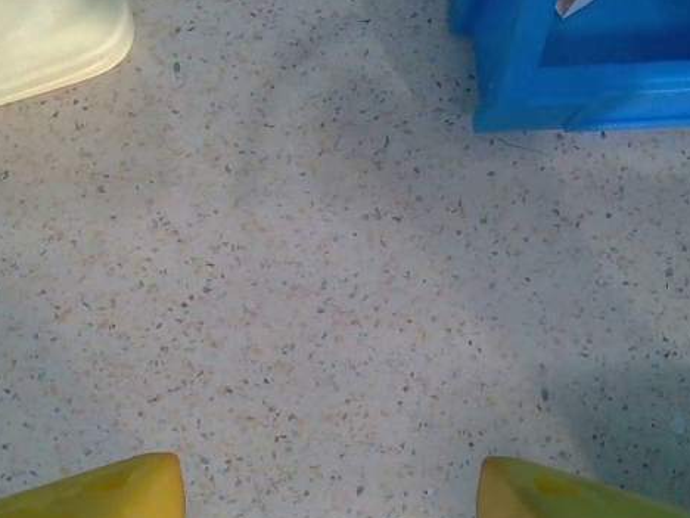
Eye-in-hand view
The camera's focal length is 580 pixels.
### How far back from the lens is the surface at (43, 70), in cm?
25.2cm.

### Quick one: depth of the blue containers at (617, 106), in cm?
24.1cm.

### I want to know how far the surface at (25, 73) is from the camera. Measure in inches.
9.8in.

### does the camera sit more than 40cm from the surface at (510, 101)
No.

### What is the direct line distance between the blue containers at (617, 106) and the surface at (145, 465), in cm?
23.2cm.

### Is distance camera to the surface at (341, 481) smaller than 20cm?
No.

